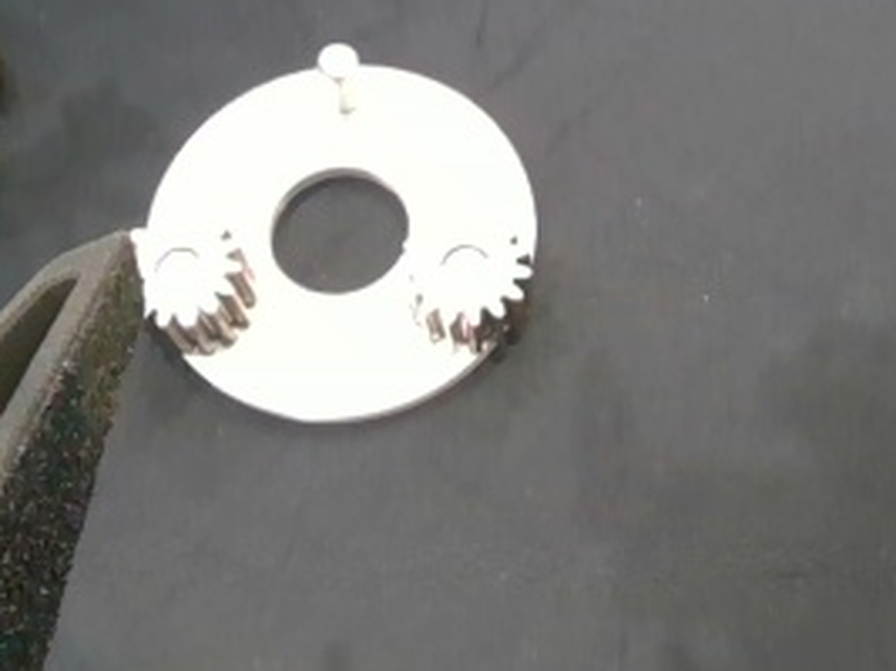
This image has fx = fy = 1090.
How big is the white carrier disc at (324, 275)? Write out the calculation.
Physical size: about 13.7 cm
Edge pixels: (258, 408), (423, 78)
Apparent size = sqrt((423 - 258)^2 + (408 - 78)^2) = 369 px
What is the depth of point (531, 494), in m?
0.351
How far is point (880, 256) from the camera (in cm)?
37.6
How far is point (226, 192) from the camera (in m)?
0.393
